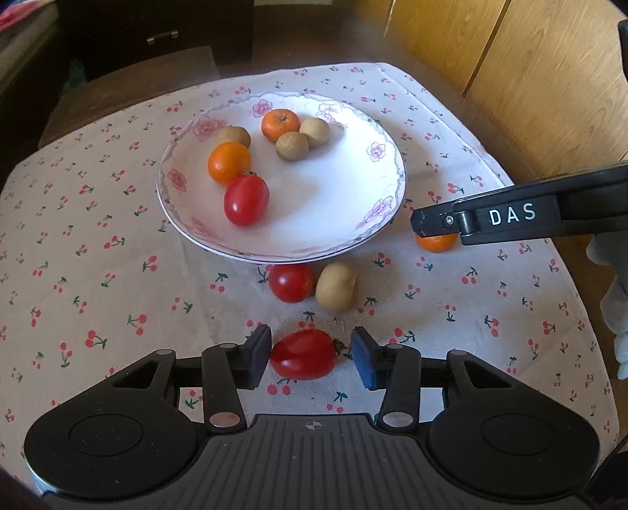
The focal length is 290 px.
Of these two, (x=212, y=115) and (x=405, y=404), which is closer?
(x=405, y=404)

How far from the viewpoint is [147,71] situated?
321 mm

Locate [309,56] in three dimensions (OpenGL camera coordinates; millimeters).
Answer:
(-15, 749, -859)

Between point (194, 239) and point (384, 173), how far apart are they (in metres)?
0.150

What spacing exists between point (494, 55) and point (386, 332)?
75.7 cm

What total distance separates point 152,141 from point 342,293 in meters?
0.249

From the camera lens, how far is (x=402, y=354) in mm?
96

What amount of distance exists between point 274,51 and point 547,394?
116.5 cm

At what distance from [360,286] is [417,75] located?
2.975 feet

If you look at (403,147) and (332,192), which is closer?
(332,192)

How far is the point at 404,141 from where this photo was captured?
27.7 cm

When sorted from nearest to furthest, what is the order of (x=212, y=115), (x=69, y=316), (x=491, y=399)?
(x=491, y=399) → (x=69, y=316) → (x=212, y=115)

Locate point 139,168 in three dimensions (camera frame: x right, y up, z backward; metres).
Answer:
(-0.165, 0.092, -0.234)

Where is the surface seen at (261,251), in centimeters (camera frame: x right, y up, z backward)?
(-3.2, 0.9, -18.2)

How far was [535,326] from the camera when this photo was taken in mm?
195

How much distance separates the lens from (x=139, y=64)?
334 mm

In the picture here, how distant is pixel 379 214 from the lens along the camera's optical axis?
0.191m

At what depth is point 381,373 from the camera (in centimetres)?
10.0

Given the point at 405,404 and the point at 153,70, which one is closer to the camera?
the point at 405,404

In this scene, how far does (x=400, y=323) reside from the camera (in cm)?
19.0

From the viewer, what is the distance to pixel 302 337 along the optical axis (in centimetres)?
15.4

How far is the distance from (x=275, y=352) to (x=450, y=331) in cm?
12.4

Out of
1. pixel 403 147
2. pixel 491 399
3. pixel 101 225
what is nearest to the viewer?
pixel 491 399
